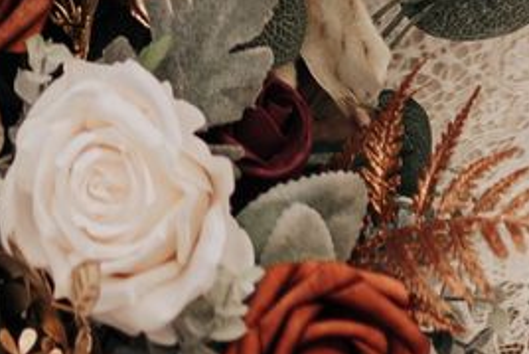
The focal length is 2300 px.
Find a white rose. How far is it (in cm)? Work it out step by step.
Pixel: (121, 196)
Edge pixels: (56, 82), (184, 307)
Size in pixels = sqrt((184 - 56)**2 + (307 - 82)**2) = 259 px
Actual size ~ 7.6 cm
Depth = focal length * actual size / size in pixels = 2300 * 7.6 / 259 = 67.5 cm
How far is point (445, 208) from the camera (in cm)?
72.4
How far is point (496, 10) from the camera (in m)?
0.794
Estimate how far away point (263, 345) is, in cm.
68.4
